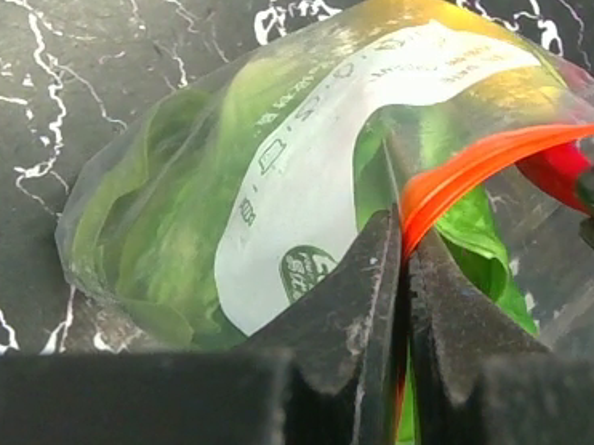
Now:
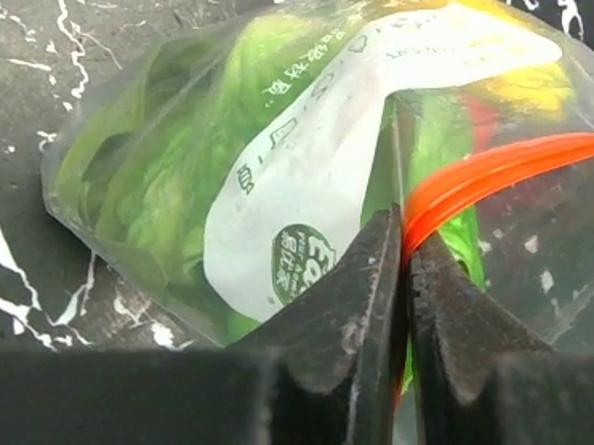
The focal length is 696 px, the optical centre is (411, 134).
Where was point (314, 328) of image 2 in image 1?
on the gripper
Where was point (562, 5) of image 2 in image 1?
[542, 27]
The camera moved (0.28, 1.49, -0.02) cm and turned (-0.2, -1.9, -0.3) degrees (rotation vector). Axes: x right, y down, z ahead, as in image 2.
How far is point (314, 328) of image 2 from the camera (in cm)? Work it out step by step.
Match in image 1: it moves with the camera, so can't triangulate
Depth ≈ 8.4 cm
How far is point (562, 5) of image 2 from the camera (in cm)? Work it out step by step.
Match in image 1: (542, 27)
Lens distortion: small
Corrected for the turn = (542, 27) rotated by (0.2, 1.9, 0.3) degrees = (567, 25)
Disparity in y = 25 - 5 = 20 px
Pixels from centre = 25 - 134 = -109 px
Depth = (focal length · move down - pixels from centre · move ahead) / disparity = (696 · 1.49 - (-109) · (-0.02)) / 20 = (1037.04 - 2.18) / 20 = 1034.86 / 20 = 51.7 cm
